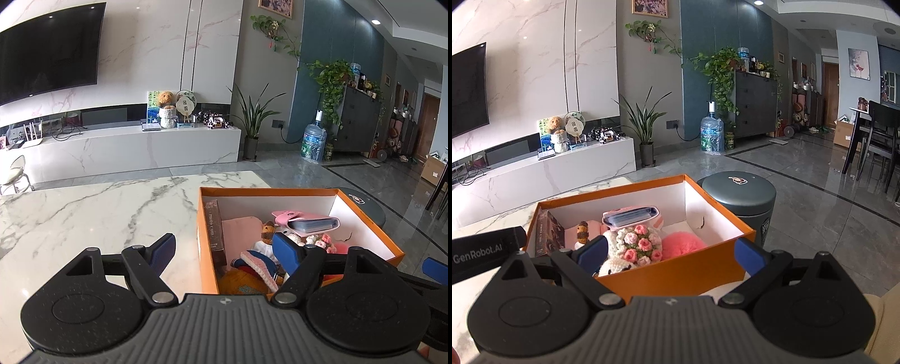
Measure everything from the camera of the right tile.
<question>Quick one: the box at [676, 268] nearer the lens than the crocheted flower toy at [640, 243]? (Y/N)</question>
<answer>Y.</answer>
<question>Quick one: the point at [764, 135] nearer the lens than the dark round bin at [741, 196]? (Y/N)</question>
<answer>N.</answer>
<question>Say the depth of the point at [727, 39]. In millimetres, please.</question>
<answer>2209 millimetres.</answer>
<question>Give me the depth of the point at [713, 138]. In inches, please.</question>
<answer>86.3 inches.</answer>
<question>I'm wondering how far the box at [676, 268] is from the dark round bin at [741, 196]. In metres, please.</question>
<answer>0.406 metres.</answer>
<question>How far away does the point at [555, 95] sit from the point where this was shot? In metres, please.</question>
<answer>1.418 metres.</answer>
